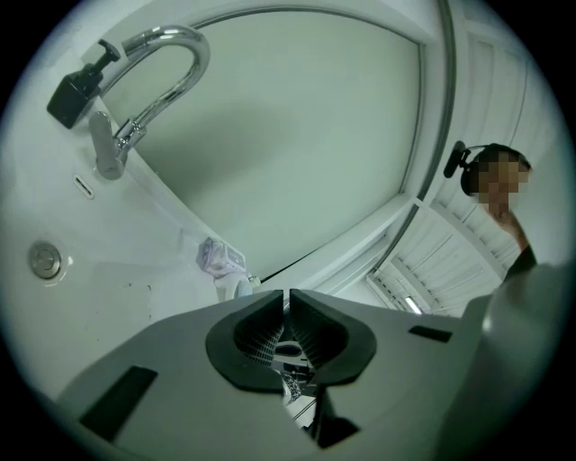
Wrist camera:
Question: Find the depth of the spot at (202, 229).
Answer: 0.348 meters

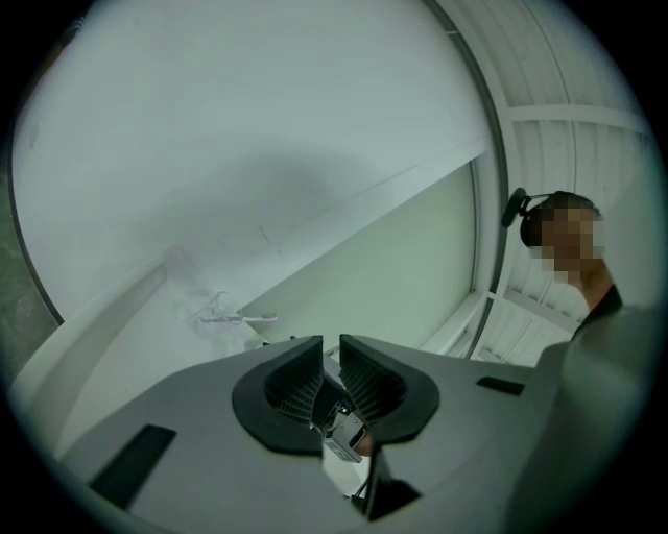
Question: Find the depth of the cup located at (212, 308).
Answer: 0.302 meters

